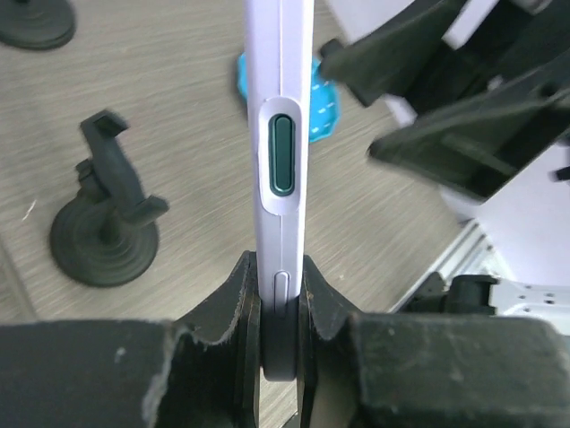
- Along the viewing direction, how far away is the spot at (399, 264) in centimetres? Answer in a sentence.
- The spot at (399, 264) sits 63.0cm from the camera.
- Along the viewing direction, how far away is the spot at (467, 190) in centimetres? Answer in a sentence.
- The spot at (467, 190) sits 19.7cm from the camera.
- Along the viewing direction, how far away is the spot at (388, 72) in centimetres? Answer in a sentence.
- The spot at (388, 72) sits 23.5cm from the camera.
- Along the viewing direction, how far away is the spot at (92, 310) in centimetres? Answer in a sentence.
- The spot at (92, 310) sits 37.5cm from the camera.
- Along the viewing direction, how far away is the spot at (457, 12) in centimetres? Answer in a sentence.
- The spot at (457, 12) sits 21.9cm from the camera.
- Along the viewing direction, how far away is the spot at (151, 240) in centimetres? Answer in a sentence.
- The spot at (151, 240) sits 41.6cm from the camera.
